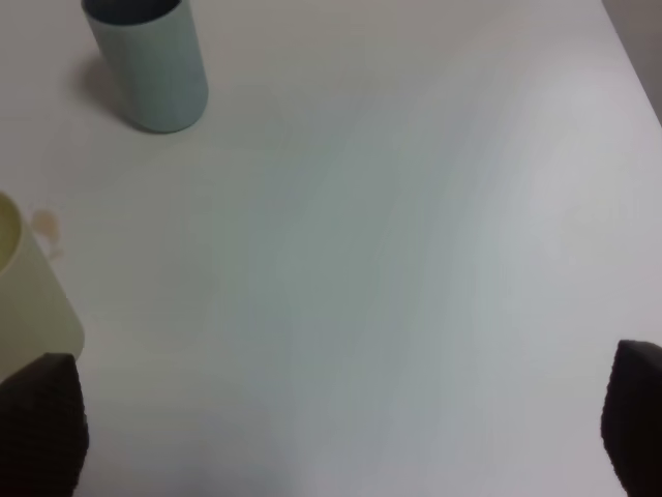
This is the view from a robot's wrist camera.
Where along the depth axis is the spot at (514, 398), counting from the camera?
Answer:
approx. 34 cm
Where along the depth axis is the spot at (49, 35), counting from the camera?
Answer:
approx. 55 cm
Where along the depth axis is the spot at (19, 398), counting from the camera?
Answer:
approx. 10 cm
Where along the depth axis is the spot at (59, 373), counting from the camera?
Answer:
approx. 11 cm
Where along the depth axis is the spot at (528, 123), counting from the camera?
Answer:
approx. 47 cm
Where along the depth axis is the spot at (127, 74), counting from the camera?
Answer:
approx. 42 cm
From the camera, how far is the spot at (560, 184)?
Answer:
approx. 44 cm
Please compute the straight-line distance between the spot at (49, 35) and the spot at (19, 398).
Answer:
approx. 53 cm
